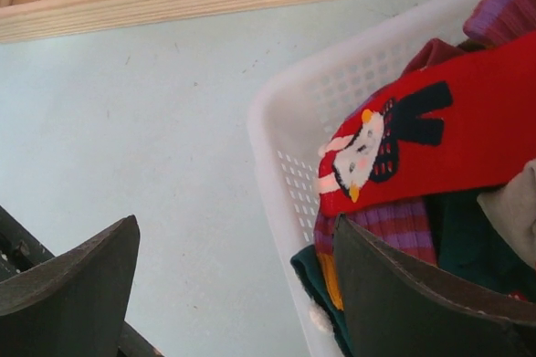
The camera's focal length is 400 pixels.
Q1. Is the red Santa-face sock at (516,103) to your left, gripper-wise?
(1) Yes
(2) No
A1. 2

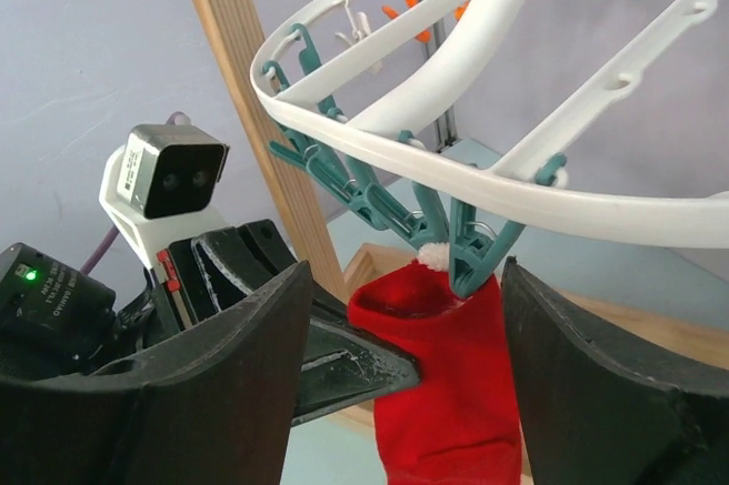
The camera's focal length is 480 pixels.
Q2. Is the dangling teal plastic clothespin at (477,251) to your left, gripper-wise?
(1) No
(2) Yes
A2. 1

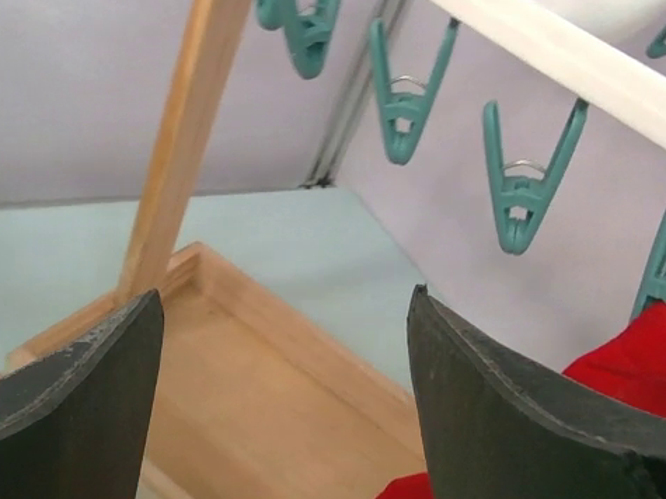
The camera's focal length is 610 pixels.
Q3. Is the teal clothespin at (522,192) to your left, gripper-wise?
(1) Yes
(2) No
A3. 2

